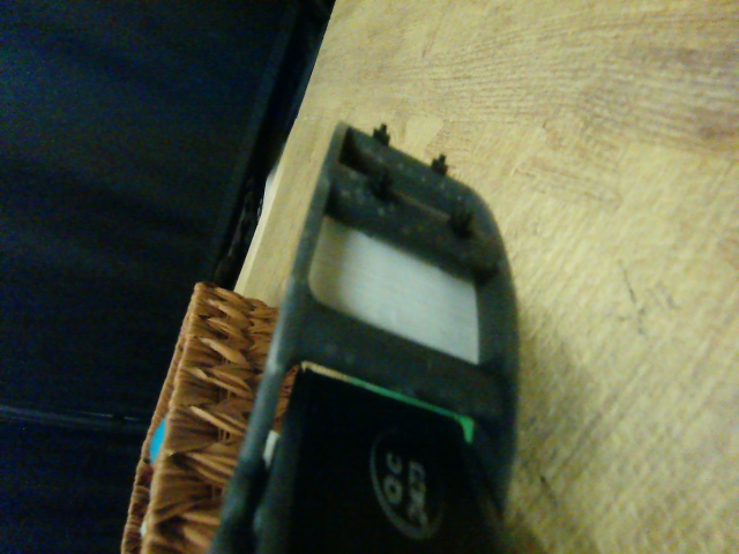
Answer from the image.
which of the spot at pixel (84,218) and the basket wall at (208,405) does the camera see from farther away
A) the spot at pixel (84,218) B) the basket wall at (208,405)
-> A
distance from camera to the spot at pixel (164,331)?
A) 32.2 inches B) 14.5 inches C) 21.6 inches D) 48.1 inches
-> C
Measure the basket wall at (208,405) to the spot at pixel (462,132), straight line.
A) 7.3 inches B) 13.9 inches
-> A
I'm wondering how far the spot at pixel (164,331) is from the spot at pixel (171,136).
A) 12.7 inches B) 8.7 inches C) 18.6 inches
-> A
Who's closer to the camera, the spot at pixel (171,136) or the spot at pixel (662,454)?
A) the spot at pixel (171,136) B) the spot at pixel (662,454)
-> B
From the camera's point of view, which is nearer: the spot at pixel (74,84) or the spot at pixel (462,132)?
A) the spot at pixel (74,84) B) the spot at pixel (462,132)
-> B
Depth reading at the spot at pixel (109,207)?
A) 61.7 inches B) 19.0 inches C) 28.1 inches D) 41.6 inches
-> B
